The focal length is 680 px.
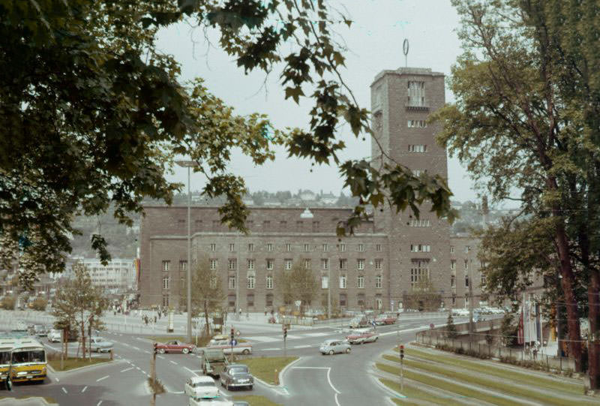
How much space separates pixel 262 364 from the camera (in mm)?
51875

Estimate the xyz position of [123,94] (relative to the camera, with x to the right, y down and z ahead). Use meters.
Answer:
(-2.98, -1.84, 11.45)

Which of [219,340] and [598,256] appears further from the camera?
[219,340]

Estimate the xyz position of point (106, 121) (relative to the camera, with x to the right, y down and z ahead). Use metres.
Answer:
(-3.37, -1.41, 11.79)

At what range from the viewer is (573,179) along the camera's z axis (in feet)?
147

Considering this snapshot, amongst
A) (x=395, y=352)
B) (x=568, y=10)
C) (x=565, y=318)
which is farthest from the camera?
(x=395, y=352)

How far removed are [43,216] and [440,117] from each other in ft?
121

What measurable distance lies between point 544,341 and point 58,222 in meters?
56.8

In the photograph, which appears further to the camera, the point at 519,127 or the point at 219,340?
the point at 219,340

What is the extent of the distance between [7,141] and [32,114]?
146 centimetres

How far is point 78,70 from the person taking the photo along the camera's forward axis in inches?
437

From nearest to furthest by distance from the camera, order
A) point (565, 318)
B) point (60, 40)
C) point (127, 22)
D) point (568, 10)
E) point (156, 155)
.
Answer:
1. point (60, 40)
2. point (127, 22)
3. point (156, 155)
4. point (568, 10)
5. point (565, 318)

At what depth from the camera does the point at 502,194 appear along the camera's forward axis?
154ft

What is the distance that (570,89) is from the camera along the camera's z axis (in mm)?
43844

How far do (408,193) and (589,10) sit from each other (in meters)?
36.4

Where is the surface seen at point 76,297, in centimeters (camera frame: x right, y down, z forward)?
(-1881, 794, 5697)

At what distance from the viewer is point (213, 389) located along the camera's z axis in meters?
33.2

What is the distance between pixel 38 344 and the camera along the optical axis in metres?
42.5

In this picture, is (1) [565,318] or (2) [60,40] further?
(1) [565,318]

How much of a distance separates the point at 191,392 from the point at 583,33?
29.5m

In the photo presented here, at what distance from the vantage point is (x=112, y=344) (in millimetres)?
68812

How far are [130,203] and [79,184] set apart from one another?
1.55 meters

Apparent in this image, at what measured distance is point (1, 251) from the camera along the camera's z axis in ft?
72.2
